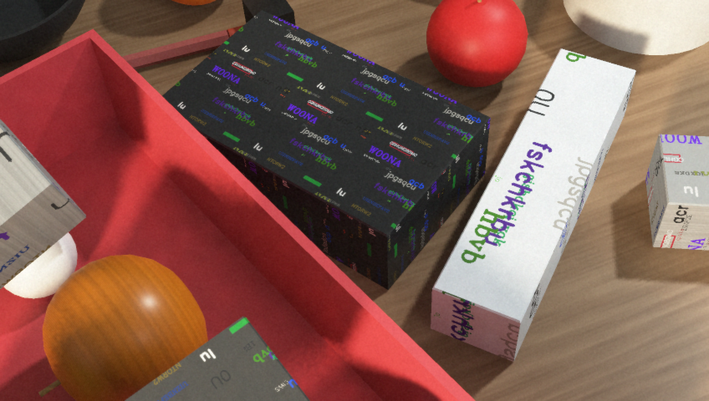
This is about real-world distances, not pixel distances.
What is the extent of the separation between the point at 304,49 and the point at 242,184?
0.419ft

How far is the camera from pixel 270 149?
515 mm

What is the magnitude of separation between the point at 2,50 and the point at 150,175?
0.421ft

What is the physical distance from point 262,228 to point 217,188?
0.134ft

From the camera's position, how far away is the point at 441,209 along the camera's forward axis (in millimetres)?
525

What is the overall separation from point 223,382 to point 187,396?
0.042 ft

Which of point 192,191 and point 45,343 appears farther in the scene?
point 192,191

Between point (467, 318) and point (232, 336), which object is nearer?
point (232, 336)

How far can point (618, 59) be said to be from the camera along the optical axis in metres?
0.617

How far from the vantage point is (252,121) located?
528mm

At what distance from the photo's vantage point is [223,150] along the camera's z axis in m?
0.522

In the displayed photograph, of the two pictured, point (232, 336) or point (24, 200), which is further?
point (24, 200)

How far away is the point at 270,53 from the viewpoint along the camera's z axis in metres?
0.562

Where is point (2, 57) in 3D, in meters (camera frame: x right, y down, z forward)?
(-0.221, -0.090, 0.604)

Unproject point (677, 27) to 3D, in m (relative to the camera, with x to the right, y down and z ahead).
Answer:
(0.201, -0.108, 0.601)

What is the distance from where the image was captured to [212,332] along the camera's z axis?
0.499m

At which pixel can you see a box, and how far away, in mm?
[336, 142], 516 mm

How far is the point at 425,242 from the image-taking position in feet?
1.737
